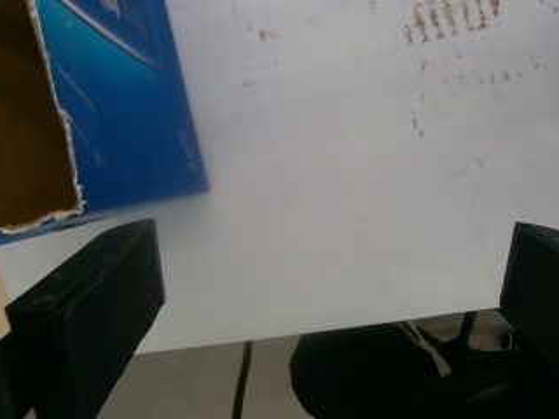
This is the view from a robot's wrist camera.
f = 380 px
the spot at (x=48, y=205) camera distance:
27.5 cm
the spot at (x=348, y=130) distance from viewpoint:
31.2 cm
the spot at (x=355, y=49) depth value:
30.4 cm
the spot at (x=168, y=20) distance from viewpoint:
32.2 cm
